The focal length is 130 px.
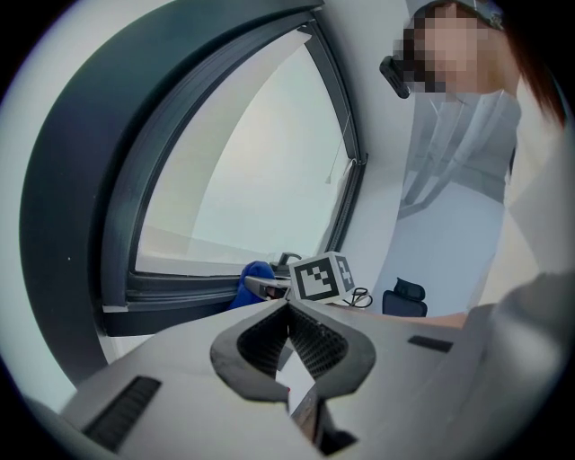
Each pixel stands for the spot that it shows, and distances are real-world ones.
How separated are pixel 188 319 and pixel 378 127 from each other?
1.061 m

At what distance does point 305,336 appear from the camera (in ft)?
0.264

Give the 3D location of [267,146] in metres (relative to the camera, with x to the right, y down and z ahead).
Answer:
(-0.045, -0.203, 0.293)

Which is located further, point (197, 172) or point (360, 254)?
point (360, 254)

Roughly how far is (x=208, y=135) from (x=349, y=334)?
305 millimetres

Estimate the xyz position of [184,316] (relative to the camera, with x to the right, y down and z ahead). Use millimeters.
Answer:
(-163, 138, 167)

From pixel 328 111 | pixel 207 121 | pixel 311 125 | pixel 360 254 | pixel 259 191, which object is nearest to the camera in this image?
pixel 207 121

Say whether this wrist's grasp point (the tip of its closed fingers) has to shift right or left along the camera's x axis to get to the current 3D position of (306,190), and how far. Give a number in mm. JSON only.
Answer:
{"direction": "right", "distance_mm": 69}

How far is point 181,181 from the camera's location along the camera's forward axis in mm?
181

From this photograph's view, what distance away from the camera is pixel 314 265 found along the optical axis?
0.177 m

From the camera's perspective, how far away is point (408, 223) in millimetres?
1379

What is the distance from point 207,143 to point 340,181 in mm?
720

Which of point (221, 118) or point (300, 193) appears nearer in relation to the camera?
point (221, 118)

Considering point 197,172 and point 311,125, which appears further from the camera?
point 311,125

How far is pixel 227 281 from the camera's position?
241mm

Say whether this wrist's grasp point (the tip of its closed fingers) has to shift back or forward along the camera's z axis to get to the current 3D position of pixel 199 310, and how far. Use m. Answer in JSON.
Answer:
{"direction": "forward", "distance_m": 0.077}

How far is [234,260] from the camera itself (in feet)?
1.045

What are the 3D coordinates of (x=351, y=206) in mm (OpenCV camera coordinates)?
(405, -155, 783)

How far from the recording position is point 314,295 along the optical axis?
0.165 metres

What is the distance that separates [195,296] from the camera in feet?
0.593

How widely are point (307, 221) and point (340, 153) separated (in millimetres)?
447

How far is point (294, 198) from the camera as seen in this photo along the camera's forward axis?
17.41 inches

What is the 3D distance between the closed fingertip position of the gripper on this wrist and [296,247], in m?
0.444

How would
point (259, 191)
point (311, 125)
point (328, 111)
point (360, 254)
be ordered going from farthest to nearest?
point (360, 254)
point (328, 111)
point (311, 125)
point (259, 191)

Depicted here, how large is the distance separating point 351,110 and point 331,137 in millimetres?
157

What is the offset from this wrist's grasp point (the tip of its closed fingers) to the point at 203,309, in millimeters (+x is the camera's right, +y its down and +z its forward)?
(-150, 82, 84)

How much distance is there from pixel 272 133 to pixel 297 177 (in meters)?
0.165
